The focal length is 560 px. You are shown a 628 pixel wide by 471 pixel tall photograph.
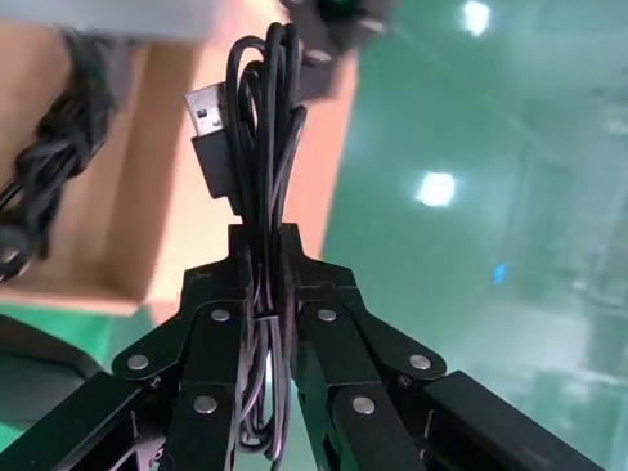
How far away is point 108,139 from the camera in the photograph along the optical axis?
374 millimetres

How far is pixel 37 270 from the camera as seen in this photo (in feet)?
1.13

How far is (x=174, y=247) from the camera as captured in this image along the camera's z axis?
374 millimetres

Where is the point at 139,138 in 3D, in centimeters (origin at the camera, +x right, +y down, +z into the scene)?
(-12.2, -6.8, 38.1)

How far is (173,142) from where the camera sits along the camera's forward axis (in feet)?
1.20

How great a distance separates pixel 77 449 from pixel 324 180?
1.569 ft

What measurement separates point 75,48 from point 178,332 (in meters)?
0.30

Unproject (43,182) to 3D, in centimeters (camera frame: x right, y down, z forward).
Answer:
(-16.7, -3.3, 32.6)

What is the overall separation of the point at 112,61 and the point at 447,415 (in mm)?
331

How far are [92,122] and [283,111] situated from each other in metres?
0.24

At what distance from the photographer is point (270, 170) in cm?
14.5

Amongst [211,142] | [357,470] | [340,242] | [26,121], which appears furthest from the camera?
[340,242]

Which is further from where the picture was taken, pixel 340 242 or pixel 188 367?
pixel 340 242

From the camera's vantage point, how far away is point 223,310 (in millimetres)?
117

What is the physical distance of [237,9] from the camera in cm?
40.5

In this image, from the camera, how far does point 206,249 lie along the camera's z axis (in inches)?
15.98

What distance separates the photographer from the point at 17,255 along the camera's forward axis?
1.022 ft

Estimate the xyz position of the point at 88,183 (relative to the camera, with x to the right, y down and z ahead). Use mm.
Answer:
(-154, -36, 365)

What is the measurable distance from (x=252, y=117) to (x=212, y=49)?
0.26 metres

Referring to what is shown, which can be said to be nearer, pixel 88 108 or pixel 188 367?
pixel 188 367

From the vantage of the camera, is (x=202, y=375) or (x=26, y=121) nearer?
(x=202, y=375)

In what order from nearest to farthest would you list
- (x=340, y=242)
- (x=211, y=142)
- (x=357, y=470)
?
(x=357, y=470), (x=211, y=142), (x=340, y=242)

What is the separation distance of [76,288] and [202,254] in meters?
0.09
